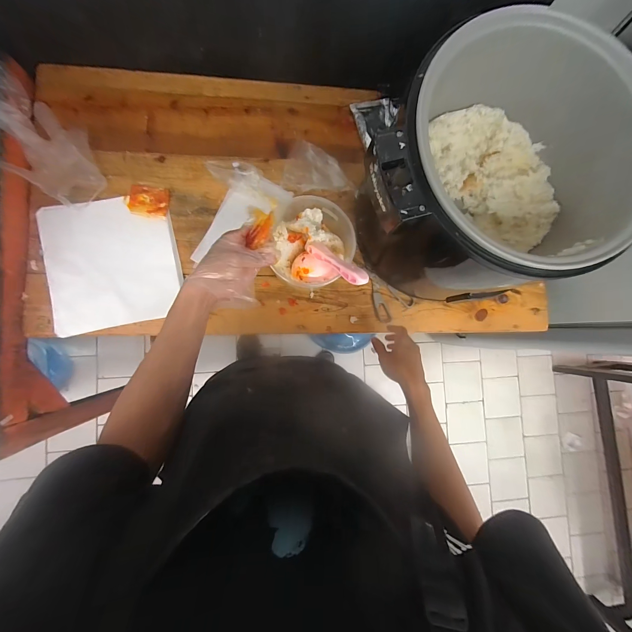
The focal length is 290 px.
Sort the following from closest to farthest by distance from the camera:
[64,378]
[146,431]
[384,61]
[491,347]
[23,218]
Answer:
[146,431]
[23,218]
[384,61]
[64,378]
[491,347]

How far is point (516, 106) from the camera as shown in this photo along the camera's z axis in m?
0.571

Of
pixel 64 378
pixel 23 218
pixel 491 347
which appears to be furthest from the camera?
pixel 491 347

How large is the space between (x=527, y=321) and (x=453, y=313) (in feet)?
0.612

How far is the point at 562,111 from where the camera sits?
50.3 cm

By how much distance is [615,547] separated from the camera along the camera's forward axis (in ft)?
4.811

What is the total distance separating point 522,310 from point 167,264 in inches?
33.62

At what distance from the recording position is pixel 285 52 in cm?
63.9

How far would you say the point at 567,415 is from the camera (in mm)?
1512

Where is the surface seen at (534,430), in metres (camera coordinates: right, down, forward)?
(1.142, 0.599, 1.506)

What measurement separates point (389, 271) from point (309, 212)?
22.6cm

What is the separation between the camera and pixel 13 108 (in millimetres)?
568

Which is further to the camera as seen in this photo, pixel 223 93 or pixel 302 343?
pixel 302 343

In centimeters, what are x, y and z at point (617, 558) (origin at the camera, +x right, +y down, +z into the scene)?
(152.4, 122.2, 145.6)

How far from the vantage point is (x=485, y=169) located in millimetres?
576

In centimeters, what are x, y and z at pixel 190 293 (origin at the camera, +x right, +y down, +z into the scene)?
(-16.8, -3.0, 38.6)

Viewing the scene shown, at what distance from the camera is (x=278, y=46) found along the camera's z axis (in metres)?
0.627

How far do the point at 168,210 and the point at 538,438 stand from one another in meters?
1.934

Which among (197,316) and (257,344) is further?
(257,344)

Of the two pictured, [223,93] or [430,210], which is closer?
[430,210]

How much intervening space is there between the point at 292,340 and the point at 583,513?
1770mm

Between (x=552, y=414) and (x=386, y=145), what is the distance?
178.0 cm

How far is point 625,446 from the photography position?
1.610 meters
